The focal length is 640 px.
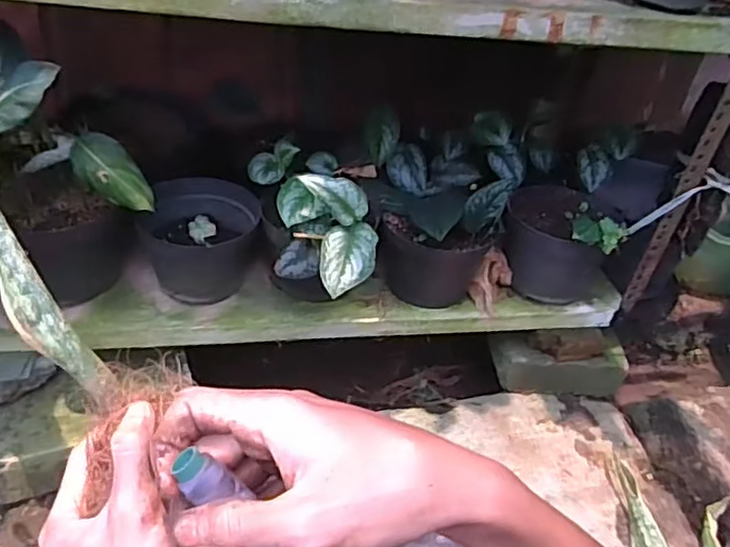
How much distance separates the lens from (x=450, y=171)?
3.419 feet

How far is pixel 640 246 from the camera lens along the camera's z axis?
0.983 m

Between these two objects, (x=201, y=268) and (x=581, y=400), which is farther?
(x=581, y=400)

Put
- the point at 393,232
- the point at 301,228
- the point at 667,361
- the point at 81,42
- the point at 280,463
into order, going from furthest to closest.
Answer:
the point at 667,361 → the point at 81,42 → the point at 393,232 → the point at 301,228 → the point at 280,463

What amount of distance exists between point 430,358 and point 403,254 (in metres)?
0.306

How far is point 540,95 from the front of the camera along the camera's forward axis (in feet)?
3.975

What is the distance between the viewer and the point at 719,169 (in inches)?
34.06

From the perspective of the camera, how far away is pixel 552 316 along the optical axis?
3.270ft

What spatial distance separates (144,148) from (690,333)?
112.2cm

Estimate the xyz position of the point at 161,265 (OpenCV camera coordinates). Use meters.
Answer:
(-0.300, -0.012, 0.934)

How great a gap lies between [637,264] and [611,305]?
87 mm

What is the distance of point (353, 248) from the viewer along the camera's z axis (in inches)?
28.96

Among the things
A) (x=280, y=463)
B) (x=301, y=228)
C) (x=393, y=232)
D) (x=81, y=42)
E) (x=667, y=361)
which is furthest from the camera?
(x=667, y=361)

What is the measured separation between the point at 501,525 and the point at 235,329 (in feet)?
2.156

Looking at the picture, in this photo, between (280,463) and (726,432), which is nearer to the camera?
(280,463)

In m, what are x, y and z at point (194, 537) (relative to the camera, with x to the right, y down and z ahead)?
(-0.067, 0.104, 0.249)

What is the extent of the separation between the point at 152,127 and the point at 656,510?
0.972m

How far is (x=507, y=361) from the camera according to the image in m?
1.045

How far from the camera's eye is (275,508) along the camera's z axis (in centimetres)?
24.3

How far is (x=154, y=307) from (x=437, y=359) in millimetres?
528

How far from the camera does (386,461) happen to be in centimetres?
24.9

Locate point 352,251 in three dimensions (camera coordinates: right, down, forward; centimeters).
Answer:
(-1.4, -2.5, 73.3)

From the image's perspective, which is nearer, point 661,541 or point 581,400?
point 661,541
